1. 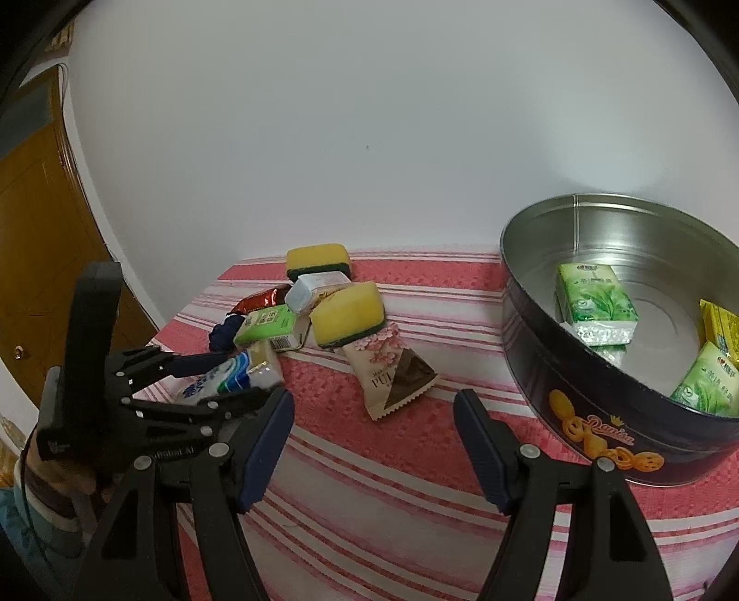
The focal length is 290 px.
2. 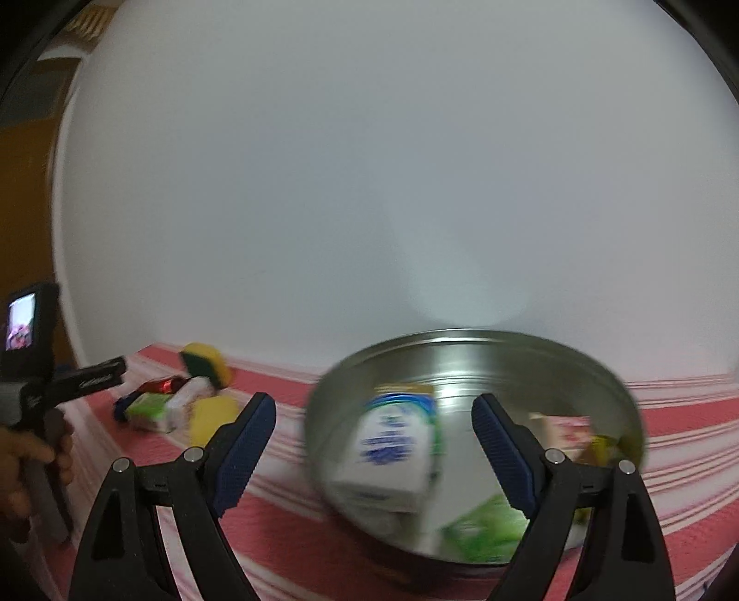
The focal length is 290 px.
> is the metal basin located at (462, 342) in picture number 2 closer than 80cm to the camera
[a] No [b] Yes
[b] Yes
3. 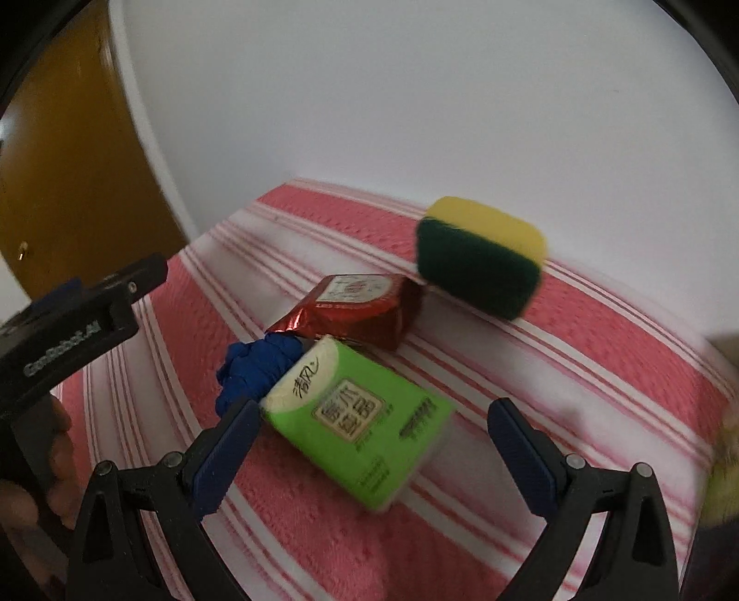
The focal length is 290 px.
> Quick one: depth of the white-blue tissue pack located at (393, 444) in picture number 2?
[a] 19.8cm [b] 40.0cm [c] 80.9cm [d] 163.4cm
[a] 19.8cm
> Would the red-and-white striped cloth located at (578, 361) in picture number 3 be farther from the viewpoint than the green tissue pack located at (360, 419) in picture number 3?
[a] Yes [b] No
[a] Yes
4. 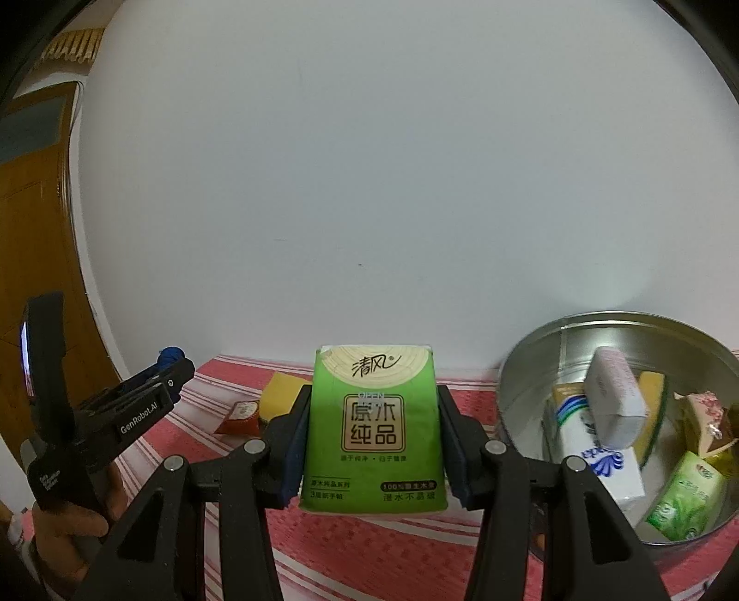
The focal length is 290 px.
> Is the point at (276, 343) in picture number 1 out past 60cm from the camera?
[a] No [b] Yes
[a] No
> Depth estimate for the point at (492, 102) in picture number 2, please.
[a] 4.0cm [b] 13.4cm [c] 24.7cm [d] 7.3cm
[c] 24.7cm
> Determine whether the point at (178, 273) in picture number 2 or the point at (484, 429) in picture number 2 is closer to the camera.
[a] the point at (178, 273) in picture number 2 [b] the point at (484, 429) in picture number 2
[b] the point at (484, 429) in picture number 2
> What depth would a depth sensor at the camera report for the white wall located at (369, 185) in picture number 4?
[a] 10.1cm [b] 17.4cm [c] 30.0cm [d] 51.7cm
[c] 30.0cm
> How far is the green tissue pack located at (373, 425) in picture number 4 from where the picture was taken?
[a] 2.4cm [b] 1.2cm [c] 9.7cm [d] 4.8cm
[c] 9.7cm
